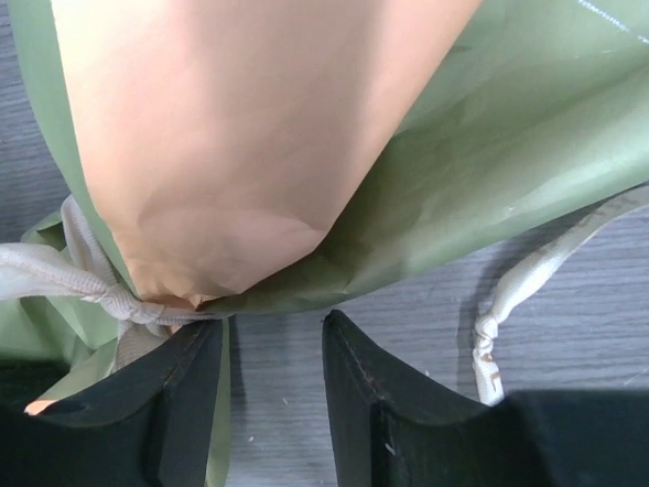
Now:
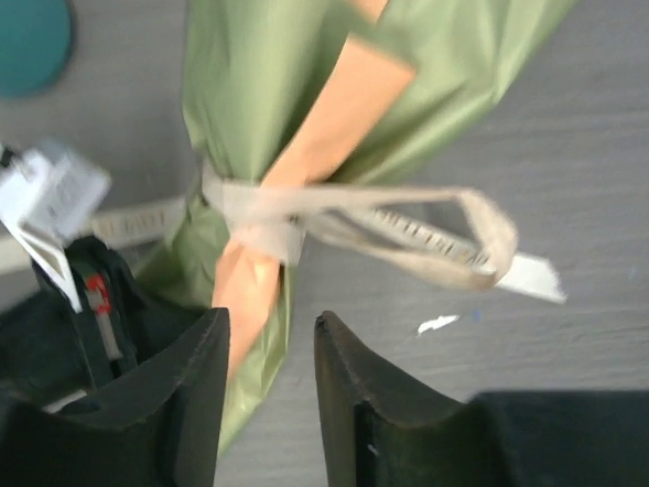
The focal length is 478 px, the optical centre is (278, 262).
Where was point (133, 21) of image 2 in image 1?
out of view
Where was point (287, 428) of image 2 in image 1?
out of view
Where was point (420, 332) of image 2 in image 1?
out of view
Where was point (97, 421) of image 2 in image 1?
on the gripper
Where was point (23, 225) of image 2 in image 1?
moved
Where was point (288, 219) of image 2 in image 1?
moved
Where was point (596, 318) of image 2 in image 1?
out of view
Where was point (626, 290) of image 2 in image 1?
out of view
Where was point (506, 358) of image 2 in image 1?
out of view
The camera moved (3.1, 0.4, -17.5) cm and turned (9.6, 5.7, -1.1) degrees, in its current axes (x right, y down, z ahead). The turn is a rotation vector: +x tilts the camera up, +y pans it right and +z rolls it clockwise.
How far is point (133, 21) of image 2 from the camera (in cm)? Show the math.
In image 1: out of view, so can't triangulate
Estimated depth ≈ 34.2 cm
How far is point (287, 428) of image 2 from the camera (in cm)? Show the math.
In image 1: out of view, so can't triangulate
Estimated depth ≈ 35.3 cm
